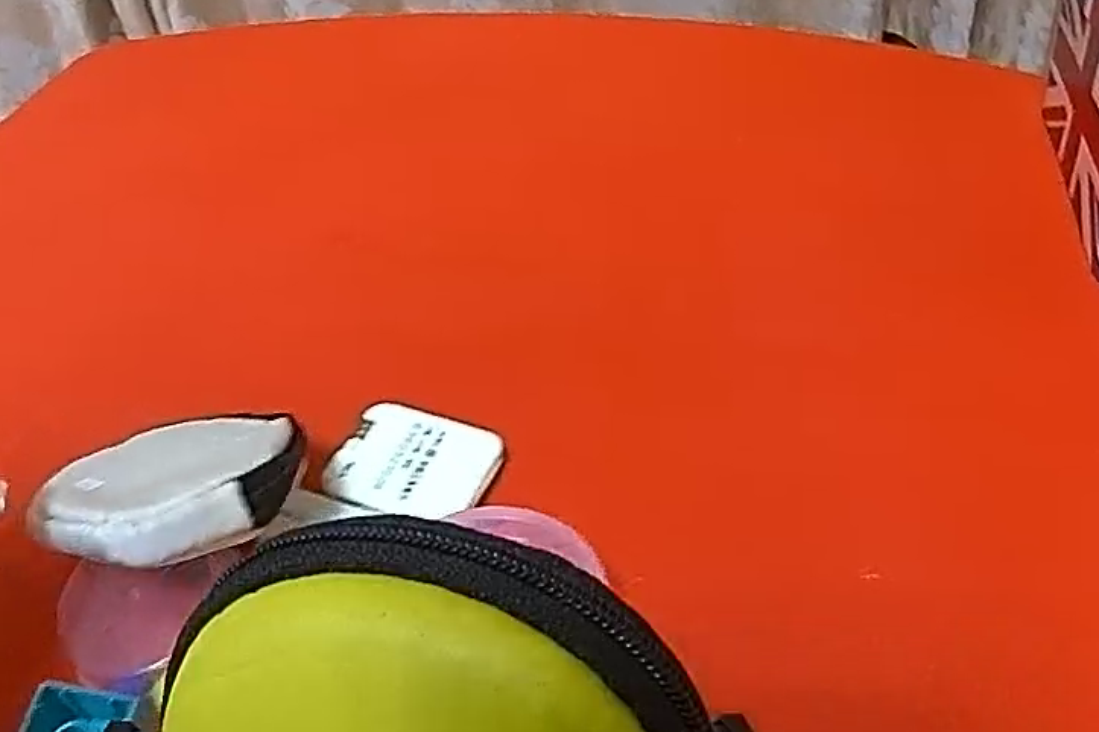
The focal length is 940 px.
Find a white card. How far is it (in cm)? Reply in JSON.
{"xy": [406, 459], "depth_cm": 28.8}
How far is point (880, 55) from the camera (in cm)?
42.9
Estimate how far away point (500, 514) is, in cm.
25.1
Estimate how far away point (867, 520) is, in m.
0.255
